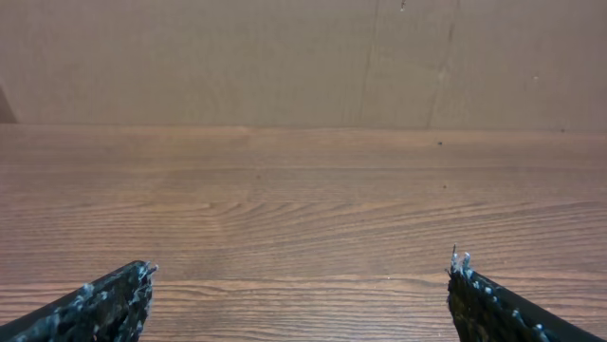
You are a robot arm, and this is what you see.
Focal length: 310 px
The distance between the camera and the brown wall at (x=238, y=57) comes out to 0.555 metres.
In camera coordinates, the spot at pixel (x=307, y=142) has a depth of 0.563 metres.
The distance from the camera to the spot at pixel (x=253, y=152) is 0.523 metres.
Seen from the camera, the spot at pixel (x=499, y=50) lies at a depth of 0.578 metres.
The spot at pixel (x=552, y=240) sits 0.363 metres from the camera.
